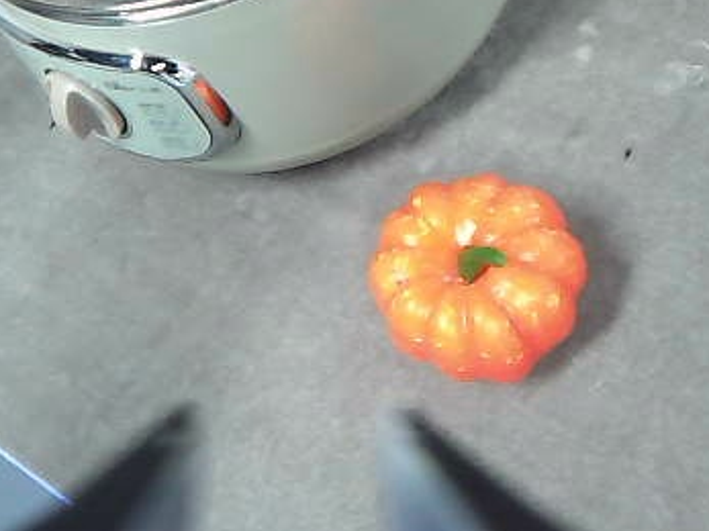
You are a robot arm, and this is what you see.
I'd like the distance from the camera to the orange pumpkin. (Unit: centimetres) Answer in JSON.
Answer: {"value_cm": 34.6}
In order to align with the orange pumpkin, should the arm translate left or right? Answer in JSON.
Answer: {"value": "right"}
